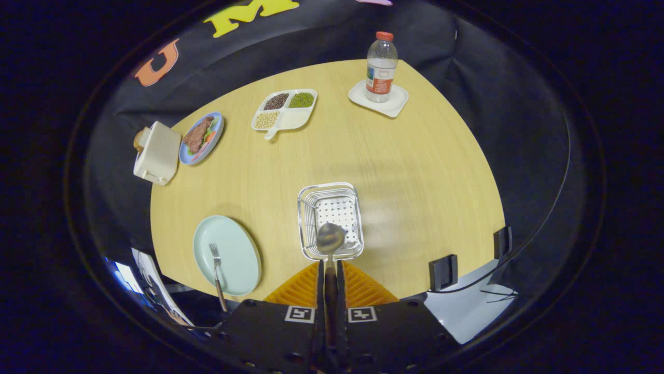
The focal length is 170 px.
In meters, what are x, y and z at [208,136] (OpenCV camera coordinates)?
(-0.387, -0.189, 0.364)

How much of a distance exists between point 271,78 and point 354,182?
0.546 meters

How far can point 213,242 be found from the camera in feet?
0.930

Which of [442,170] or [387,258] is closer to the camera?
[387,258]

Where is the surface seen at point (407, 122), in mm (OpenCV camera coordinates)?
(160, -179, 325)

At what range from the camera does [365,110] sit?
0.346 meters

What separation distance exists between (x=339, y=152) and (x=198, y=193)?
1.261ft

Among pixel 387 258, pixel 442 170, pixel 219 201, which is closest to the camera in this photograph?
pixel 387 258

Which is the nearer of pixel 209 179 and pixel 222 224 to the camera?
pixel 222 224

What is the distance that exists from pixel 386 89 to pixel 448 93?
26.30 inches

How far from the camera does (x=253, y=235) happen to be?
0.291 meters

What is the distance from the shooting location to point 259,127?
13.63 inches

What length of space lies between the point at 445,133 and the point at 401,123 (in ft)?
0.367

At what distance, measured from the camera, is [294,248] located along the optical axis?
0.926ft

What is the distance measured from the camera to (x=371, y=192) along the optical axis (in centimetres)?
29.3

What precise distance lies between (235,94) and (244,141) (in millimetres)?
328

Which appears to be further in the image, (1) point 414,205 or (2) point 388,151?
(2) point 388,151

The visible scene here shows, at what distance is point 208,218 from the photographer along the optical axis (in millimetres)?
279

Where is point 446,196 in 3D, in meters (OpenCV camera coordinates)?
(0.213, 0.010, 0.273)

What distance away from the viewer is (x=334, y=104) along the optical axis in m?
0.361

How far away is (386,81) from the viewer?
0.273 meters

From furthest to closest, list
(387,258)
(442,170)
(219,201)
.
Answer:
(219,201) → (442,170) → (387,258)

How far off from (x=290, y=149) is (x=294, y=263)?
0.864 ft
